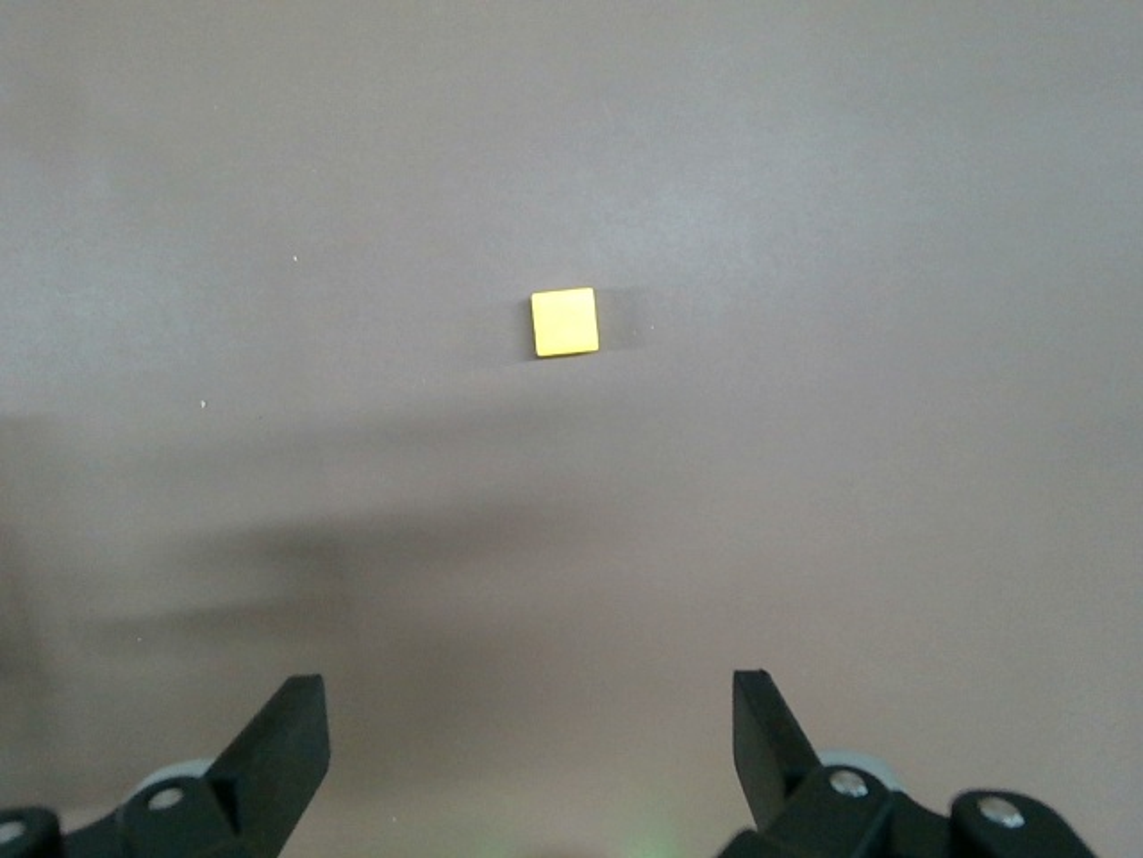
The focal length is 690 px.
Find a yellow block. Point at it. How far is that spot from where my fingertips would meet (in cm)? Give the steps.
Where the fingertips would meet: at (530, 683), depth ≈ 16.4 cm
Yellow block: at (565, 326), depth ≈ 56.6 cm
Forward = object depth - fingertip depth = 56.6 - 16.4 = 40.2 cm
Right of the fingertips ≈ 0.2 cm
Down from the fingertips ≈ -14.6 cm
Distance = √(forward² + right² + down²) = √(40.2² + 0.2² + (-14.6)²) = 42.8 cm
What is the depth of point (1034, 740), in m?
0.675
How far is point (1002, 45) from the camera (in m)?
0.561
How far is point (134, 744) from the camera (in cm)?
67.6
